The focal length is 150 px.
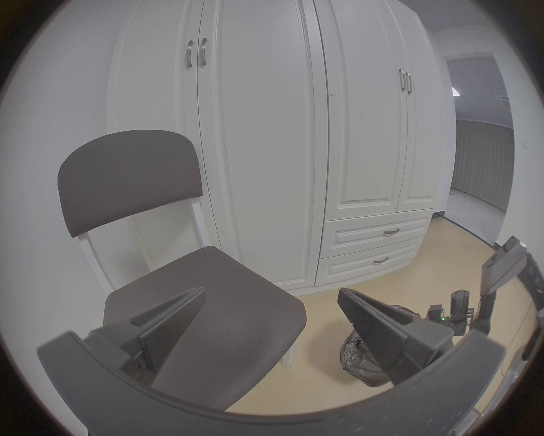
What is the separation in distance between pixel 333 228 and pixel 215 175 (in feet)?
1.560

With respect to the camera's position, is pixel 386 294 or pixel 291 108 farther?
pixel 386 294

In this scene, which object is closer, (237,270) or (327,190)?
(237,270)

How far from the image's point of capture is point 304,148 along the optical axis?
432 millimetres

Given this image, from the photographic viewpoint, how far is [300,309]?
0.790ft

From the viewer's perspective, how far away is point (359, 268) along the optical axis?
0.689m

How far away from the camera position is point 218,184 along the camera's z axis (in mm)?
449

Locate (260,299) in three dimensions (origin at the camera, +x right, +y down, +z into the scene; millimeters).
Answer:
(-21, 158, 265)

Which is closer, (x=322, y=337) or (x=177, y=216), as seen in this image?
(x=177, y=216)

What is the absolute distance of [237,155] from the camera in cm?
42.0

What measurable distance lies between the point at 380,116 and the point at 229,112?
1.752 ft

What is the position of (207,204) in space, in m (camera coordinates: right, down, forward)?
(-0.215, -0.047, 0.471)

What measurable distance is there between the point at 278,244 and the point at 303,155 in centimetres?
33.3

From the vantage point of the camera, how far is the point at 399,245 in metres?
0.671

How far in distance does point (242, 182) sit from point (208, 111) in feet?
0.801

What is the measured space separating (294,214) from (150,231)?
56.4 cm

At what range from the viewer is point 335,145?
434mm

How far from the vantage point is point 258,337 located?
0.634 ft

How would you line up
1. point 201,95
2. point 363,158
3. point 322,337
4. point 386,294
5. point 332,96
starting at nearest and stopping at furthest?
point 201,95 < point 332,96 < point 363,158 < point 322,337 < point 386,294

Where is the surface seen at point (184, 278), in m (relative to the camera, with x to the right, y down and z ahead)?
(-0.213, 0.146, 0.314)

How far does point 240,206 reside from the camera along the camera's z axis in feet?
1.602

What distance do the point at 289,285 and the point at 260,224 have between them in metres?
0.356

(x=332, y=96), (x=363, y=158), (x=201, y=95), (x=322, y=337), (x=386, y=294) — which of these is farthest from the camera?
(x=386, y=294)
